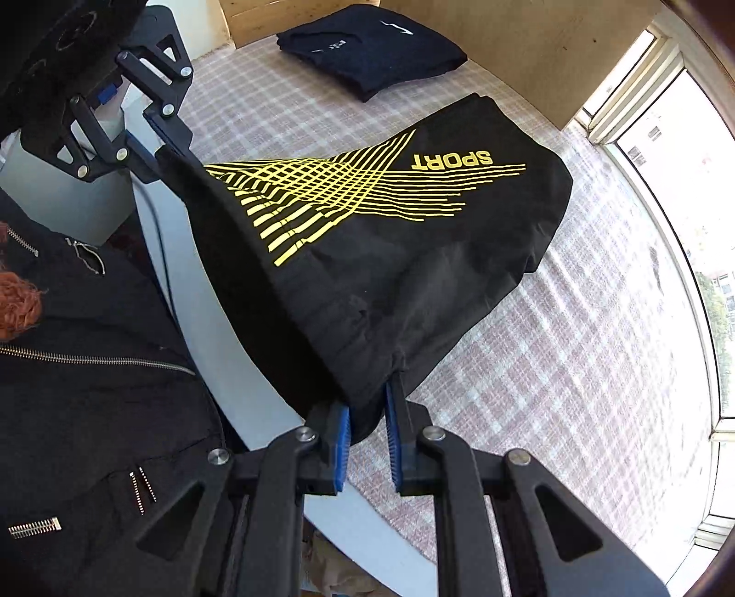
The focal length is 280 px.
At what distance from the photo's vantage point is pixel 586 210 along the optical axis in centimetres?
33.3

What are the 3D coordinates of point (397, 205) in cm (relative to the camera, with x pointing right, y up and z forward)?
(3.1, 10.7, 28.4)

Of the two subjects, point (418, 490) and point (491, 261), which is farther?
point (491, 261)

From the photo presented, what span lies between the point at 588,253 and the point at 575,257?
0.114 ft

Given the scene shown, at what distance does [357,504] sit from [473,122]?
49.8cm

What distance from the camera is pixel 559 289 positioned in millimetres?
300

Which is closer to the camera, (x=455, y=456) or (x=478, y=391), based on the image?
(x=455, y=456)

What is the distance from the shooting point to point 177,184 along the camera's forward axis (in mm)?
116

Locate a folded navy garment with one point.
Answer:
(372, 51)

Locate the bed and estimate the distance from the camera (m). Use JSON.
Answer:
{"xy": [574, 368], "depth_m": 0.283}

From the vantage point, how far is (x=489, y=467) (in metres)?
0.066

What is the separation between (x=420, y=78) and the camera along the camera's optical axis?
34.1 centimetres

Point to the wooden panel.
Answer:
(528, 51)

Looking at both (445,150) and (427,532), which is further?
(445,150)

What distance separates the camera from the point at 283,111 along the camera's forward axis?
0.332m

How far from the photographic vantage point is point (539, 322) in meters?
0.288

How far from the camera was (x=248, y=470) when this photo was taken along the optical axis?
0.064 metres

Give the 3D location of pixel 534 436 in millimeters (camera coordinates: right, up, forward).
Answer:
(196, -153, 266)

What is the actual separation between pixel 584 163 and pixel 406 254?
43.7 cm

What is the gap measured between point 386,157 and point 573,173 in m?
0.334
